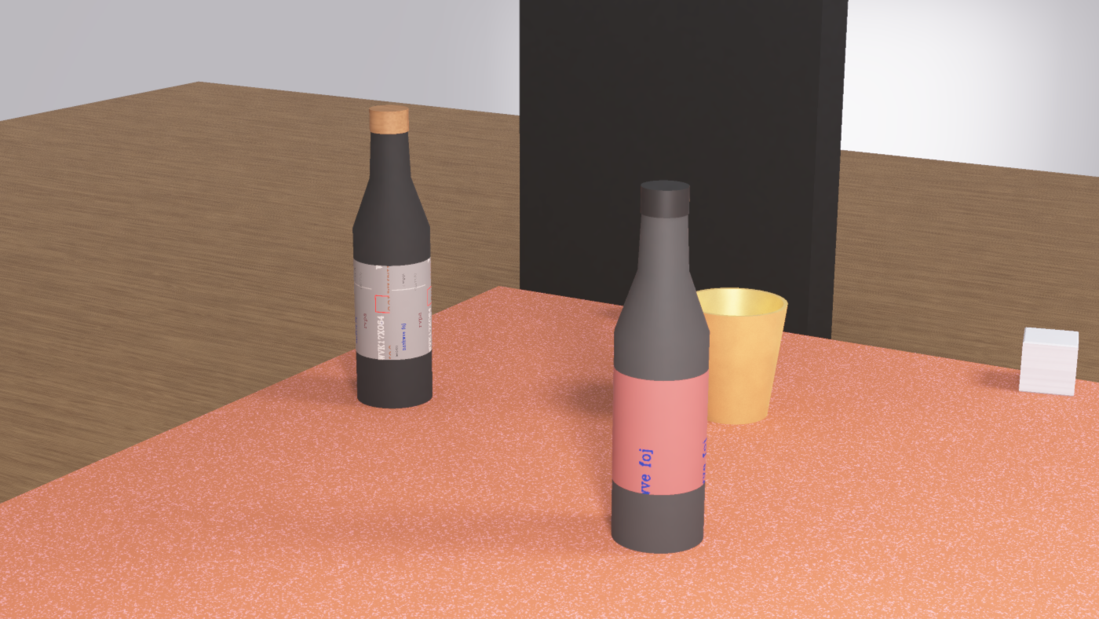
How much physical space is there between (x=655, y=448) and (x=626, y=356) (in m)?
0.061

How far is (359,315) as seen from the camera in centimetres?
136.9

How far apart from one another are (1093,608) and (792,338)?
1.803 feet

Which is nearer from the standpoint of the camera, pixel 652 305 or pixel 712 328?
pixel 652 305

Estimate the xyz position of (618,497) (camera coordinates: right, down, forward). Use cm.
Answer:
(4.4, 11.9, 112.1)

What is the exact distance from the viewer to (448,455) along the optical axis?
1.281m

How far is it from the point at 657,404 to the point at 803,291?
8.866 ft

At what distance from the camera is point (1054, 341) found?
4.630 feet

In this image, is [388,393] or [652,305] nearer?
[652,305]

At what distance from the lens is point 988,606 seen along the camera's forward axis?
3.431 feet

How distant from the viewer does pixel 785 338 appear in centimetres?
156.1

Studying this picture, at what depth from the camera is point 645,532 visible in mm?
1114

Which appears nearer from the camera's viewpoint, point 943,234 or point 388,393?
point 388,393

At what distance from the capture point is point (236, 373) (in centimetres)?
370.8

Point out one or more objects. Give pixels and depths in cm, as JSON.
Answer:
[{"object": "block", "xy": [1049, 361], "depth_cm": 140.9}]

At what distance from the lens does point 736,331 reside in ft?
4.312

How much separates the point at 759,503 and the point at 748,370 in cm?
15.9

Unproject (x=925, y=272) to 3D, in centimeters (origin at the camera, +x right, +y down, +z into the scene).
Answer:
(96.4, -9.5, 452.0)
